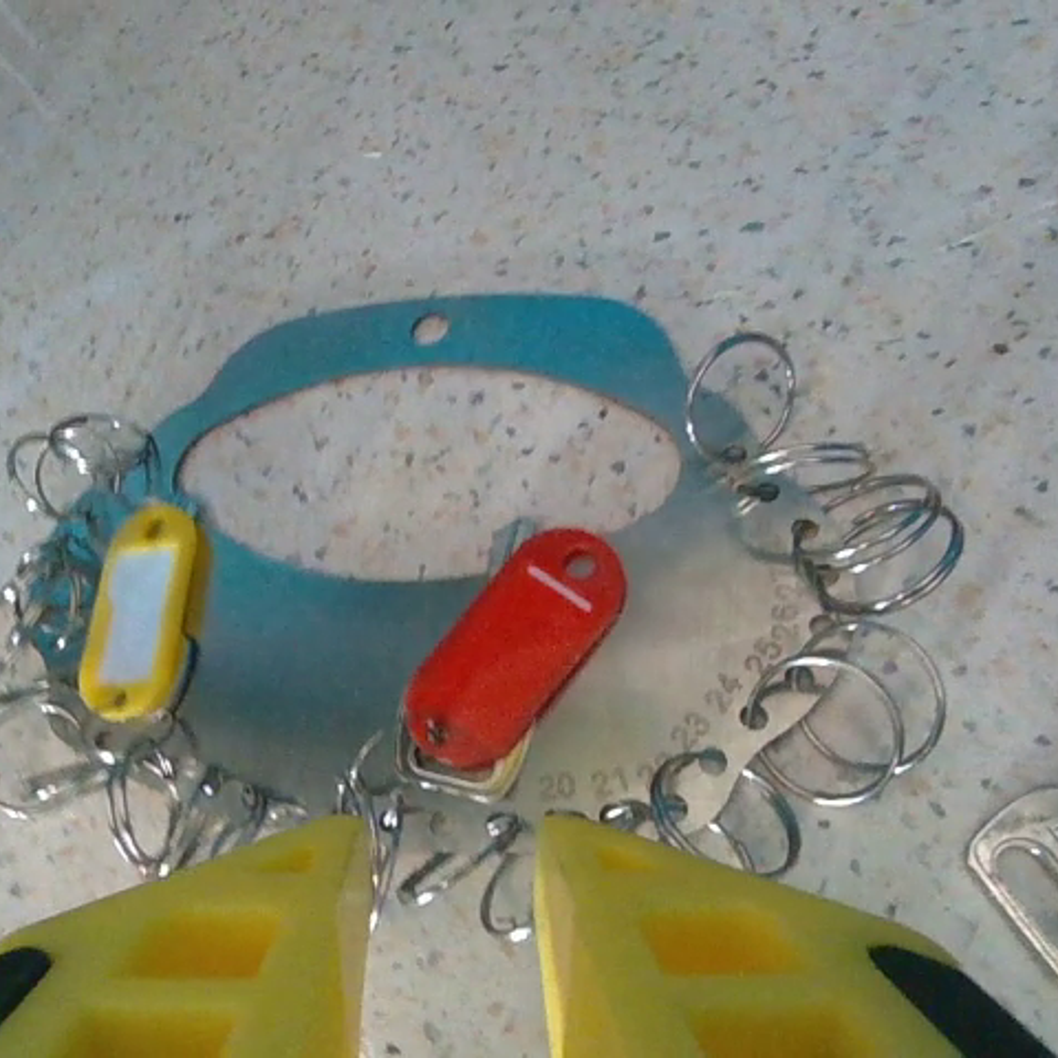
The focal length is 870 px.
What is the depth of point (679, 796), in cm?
13.9
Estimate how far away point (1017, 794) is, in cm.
12.4
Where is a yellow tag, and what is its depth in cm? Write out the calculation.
Position in the image: (144, 611)
Opposite edges: (120, 721), (171, 502)
Apparent size = sqrt((171 - 120)^2 + (721 - 502)^2) = 225 px
True size ≈ 4.9 cm
Distance = focal length * true size / apparent size = 870 * 4.9 / 225 = 18.9 cm
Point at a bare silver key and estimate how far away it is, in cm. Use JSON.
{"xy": [1054, 869], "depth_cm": 11.8}
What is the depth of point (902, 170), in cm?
17.4
